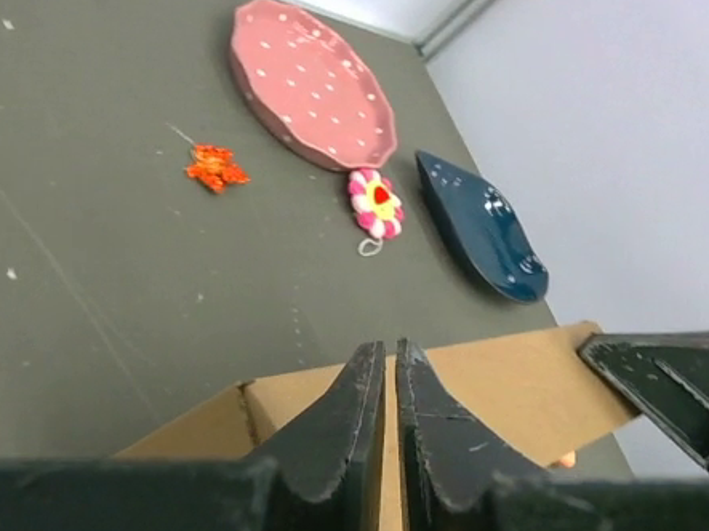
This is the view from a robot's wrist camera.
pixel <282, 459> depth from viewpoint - 0.079 metres
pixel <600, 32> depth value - 0.758 metres
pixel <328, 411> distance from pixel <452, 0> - 0.870 metres
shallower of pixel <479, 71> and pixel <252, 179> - pixel <252, 179>
